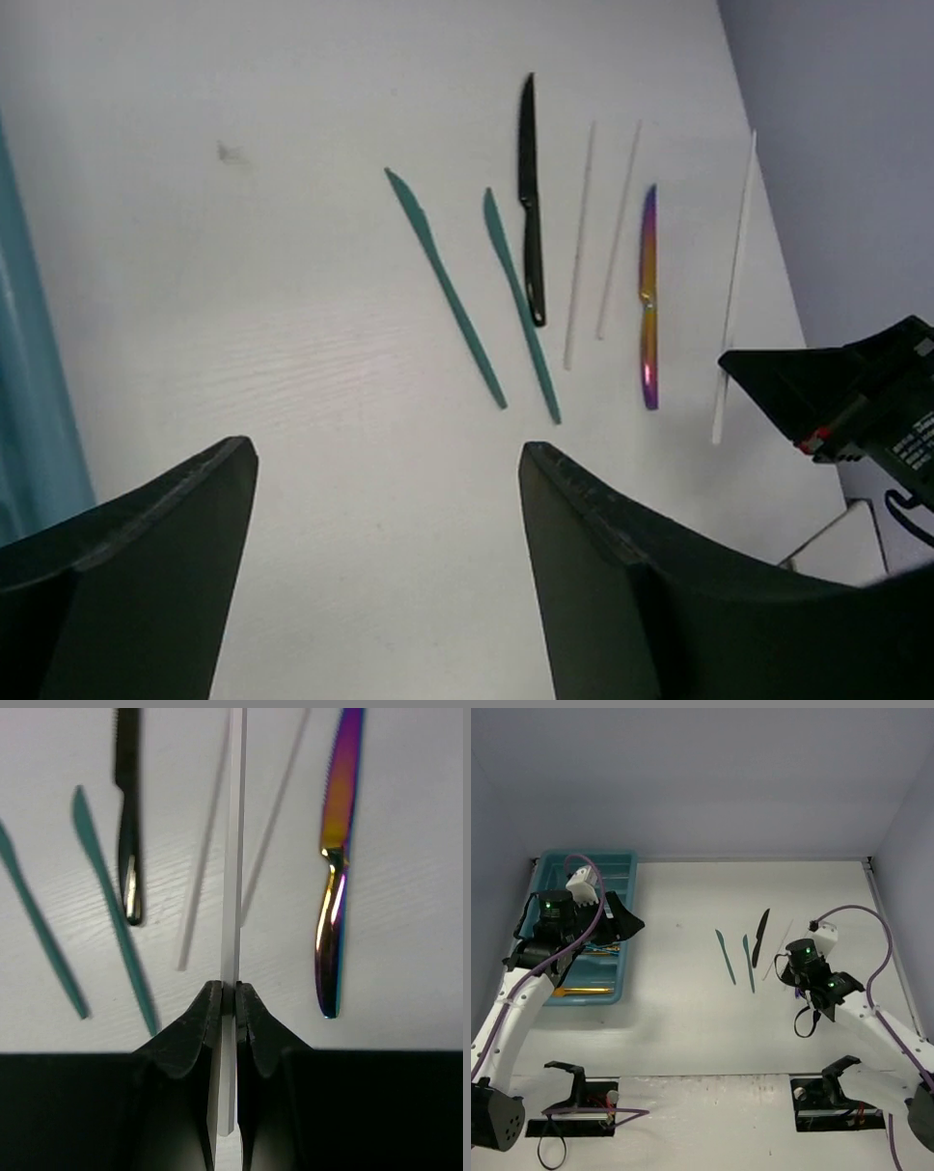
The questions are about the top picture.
L/R of the tray seen at column 18, row 336 w.r.t. gripper: left
approach-axis distance from the fingertips to the tray seen at column 18, row 336: 8 cm
